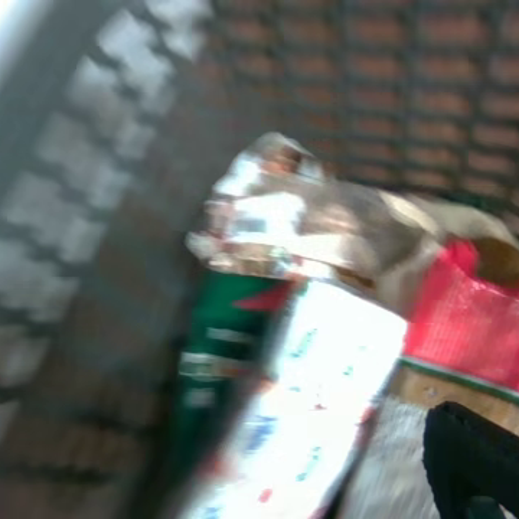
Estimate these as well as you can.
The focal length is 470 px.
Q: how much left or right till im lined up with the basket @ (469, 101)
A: 14.4 cm right.
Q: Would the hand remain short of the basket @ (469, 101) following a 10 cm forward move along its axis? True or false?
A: True.
